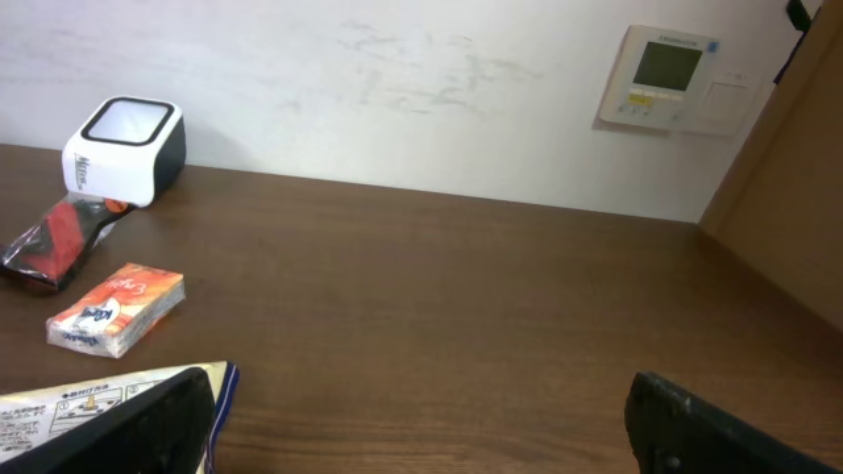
Straight-line range from the fingertips to the small orange carton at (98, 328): 11.2 inches.
